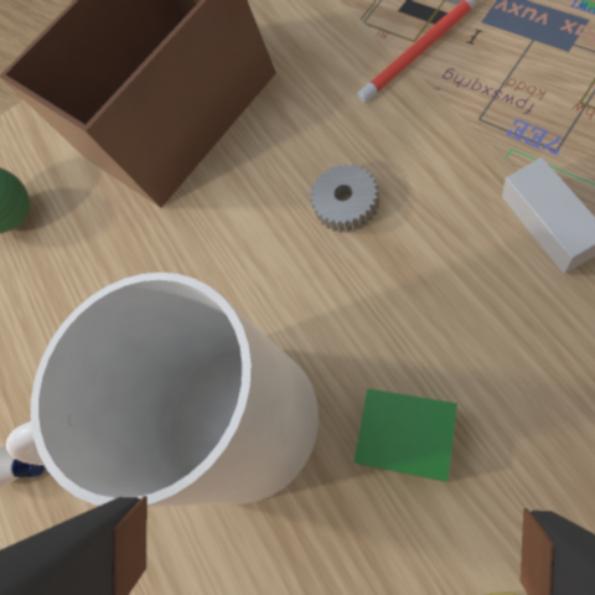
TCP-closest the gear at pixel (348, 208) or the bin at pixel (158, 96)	The gear.
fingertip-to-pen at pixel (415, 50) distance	31.5 cm.
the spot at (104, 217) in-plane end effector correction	15.8 cm to the left, then 9.7 cm up.
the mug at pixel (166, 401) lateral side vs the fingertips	Left.
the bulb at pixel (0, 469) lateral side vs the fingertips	Left.
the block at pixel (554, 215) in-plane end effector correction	11.0 cm to the right, then 9.0 cm up.
